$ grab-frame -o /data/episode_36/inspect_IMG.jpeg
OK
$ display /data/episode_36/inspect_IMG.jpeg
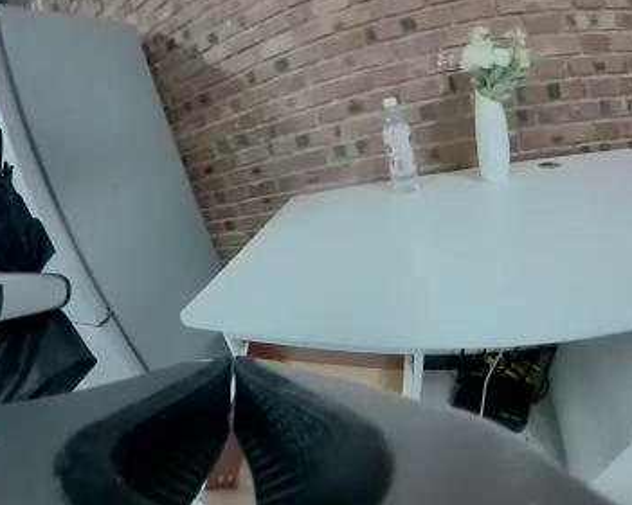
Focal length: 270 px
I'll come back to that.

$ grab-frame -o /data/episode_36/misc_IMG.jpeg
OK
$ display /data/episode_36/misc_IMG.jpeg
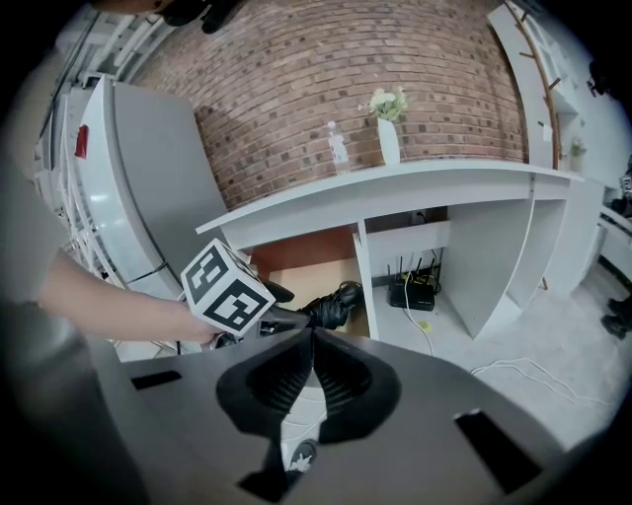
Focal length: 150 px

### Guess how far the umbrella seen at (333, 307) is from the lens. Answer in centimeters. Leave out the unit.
27.9

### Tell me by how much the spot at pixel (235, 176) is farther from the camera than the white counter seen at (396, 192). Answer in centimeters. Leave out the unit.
49.9

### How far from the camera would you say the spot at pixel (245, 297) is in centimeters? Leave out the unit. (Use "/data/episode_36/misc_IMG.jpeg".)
13.8

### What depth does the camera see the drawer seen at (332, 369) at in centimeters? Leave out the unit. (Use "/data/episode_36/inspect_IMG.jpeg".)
51.5

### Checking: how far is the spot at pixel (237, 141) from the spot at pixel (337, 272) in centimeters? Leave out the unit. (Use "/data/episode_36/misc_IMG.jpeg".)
84.9

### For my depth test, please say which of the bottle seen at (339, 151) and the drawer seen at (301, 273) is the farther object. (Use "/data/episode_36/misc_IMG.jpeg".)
bottle

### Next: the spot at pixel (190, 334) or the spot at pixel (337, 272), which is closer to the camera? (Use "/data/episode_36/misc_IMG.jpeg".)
spot at pixel (190, 334)

